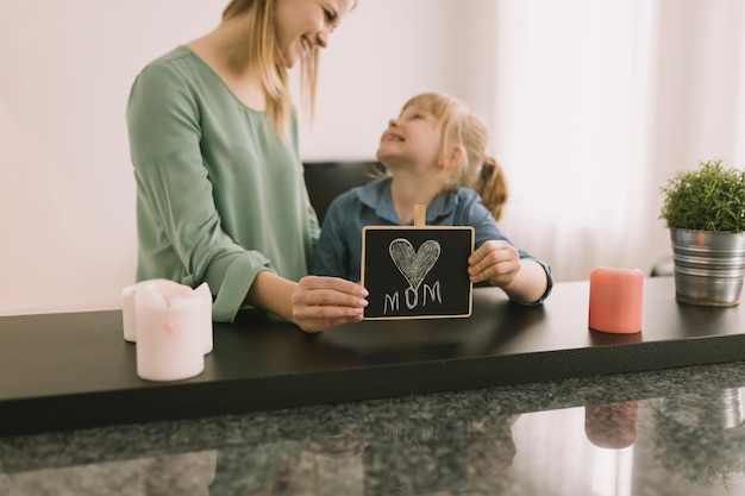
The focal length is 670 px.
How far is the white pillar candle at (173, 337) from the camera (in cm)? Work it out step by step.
Endpoints: (169, 281), (169, 381)
True span ≈ 11.3 cm
Span in the image = 381 - 281 = 100 px
Distance = focal length × true span / span in the image = 670 × 11.3 / 100 = 75.7 cm
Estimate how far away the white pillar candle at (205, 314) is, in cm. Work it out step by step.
Endpoints: (201, 283), (211, 350)
True span ≈ 8.5 cm
Span in the image = √((211 - 201)² + (350 - 283)²) = 68 px
Distance = focal length × true span / span in the image = 670 × 8.5 / 68 = 83.8 cm
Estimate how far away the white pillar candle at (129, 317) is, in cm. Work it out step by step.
Endpoints: (129, 286), (129, 342)
True span ≈ 7.6 cm
Span in the image = 342 - 286 = 56 px
Distance = focal length × true span / span in the image = 670 × 7.6 / 56 = 90.9 cm
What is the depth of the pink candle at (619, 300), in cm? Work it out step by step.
Endpoints: (615, 268), (615, 334)
True span ≈ 9.7 cm
Span in the image = 334 - 268 = 66 px
Distance = focal length × true span / span in the image = 670 × 9.7 / 66 = 98.5 cm
